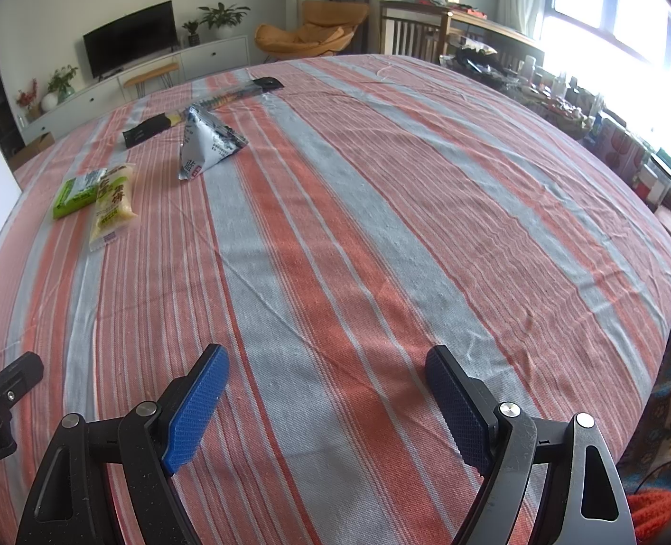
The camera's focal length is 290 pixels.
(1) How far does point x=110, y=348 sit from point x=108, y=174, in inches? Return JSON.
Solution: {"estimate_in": 6.7}
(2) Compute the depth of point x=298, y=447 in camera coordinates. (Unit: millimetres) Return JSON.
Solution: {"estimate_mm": 95}
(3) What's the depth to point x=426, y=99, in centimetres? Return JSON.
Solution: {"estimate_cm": 32.3}
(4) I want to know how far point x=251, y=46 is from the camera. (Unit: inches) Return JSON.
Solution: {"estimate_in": 77.3}
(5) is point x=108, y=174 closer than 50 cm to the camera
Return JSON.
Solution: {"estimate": true}
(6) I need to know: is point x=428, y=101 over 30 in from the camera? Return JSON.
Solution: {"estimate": false}
